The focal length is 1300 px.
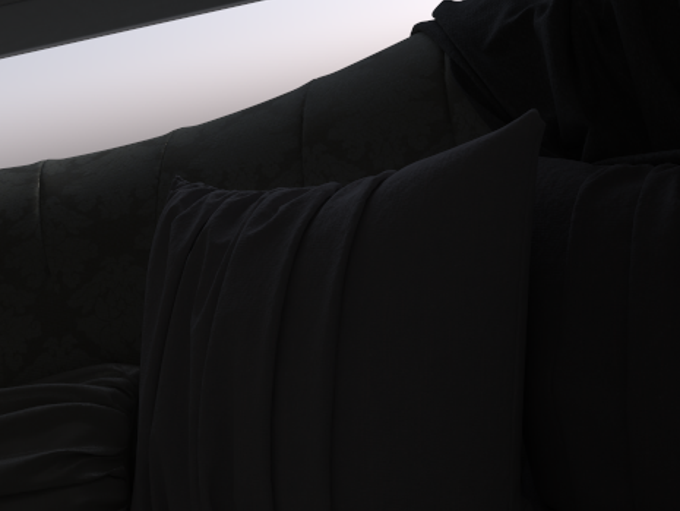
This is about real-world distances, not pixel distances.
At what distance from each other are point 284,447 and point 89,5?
1.27 metres

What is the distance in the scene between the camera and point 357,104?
5.64ft

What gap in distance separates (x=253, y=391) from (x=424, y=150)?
1.51ft

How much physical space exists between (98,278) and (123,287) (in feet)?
0.12

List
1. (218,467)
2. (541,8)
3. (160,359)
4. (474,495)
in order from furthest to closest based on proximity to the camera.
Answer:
(541,8)
(160,359)
(218,467)
(474,495)

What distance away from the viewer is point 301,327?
1326mm

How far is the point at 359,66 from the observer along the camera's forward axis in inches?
70.9

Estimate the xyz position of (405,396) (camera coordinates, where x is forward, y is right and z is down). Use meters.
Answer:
(1.27, 0.06, 0.14)

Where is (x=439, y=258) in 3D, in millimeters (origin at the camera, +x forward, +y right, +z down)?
(1296, 99, 3)

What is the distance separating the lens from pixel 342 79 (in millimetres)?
1785

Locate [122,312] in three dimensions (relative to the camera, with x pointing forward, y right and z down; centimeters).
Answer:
(170, -28, 7)

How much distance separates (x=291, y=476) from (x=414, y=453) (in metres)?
0.13

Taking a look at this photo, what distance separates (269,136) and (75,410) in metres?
0.45

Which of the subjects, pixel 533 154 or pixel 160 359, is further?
pixel 160 359

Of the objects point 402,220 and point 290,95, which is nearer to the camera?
point 402,220

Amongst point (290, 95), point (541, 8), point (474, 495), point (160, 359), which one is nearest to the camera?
point (474, 495)

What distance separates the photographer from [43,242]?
1757 millimetres

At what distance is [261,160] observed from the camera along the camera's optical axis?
5.67 ft

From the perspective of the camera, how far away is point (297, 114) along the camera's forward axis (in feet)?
5.77

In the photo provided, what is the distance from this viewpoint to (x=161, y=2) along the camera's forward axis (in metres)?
2.31

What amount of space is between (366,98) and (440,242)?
467 mm

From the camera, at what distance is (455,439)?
127 centimetres

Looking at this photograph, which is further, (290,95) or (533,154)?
(290,95)
